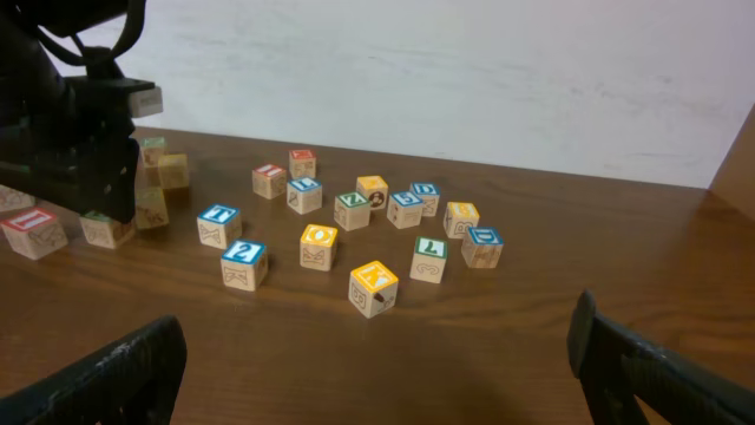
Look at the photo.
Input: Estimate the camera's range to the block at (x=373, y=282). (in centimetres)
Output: 31.0 centimetres, roughly.
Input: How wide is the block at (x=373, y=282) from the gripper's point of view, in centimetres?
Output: 4.5 centimetres, roughly.
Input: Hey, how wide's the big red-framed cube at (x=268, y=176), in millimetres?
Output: About 39 millimetres, judging by the image.
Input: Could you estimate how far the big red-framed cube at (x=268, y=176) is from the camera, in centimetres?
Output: I'd say 44.7 centimetres.
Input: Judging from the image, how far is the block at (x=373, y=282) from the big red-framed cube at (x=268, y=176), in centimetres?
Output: That's roughly 20.9 centimetres.
